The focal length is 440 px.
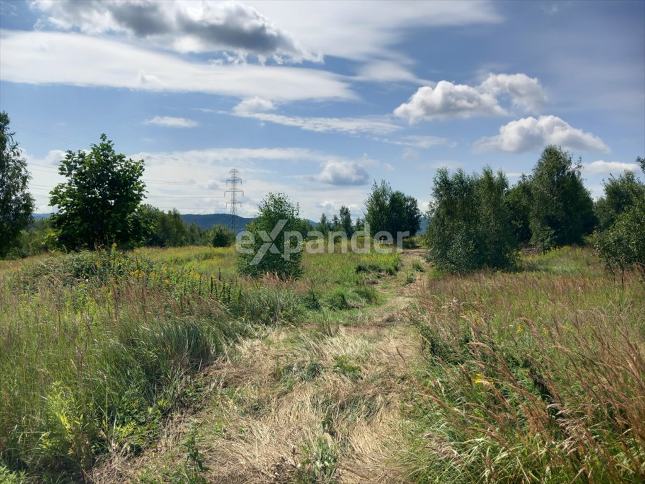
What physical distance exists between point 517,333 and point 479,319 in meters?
0.77

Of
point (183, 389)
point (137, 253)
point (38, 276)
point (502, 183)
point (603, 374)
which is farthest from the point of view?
point (502, 183)

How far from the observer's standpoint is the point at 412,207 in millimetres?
41312

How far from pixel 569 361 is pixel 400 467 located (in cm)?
166

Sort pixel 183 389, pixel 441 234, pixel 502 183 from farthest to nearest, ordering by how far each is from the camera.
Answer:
pixel 502 183, pixel 441 234, pixel 183 389

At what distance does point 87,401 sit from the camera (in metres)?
4.12

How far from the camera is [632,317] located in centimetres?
499

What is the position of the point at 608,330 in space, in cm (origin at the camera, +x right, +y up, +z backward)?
(243, -75, -377)

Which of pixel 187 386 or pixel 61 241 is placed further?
pixel 61 241

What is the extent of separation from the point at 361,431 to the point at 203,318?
9.78ft

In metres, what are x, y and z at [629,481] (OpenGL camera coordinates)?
(1.68, -1.31, -2.43)

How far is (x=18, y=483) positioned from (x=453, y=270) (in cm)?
1488

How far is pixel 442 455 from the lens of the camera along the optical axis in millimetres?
2984

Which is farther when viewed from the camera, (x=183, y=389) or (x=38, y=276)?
(x=38, y=276)

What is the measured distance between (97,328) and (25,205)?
27.4 metres

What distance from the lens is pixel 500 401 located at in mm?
3422

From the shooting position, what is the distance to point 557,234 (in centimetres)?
2652

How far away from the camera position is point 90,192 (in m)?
14.6

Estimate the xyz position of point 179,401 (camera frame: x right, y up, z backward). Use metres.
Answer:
(-1.46, -1.62, -4.50)

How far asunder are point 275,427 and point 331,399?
2.05 ft

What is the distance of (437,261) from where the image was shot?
57.4ft

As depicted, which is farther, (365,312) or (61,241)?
(61,241)

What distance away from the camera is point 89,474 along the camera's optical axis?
3.53 meters
